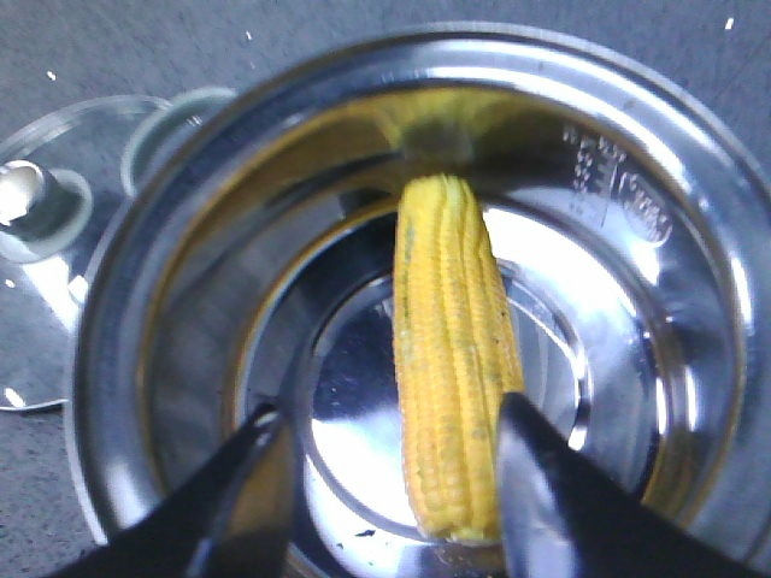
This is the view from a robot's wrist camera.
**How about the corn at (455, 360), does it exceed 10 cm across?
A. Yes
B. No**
B. No

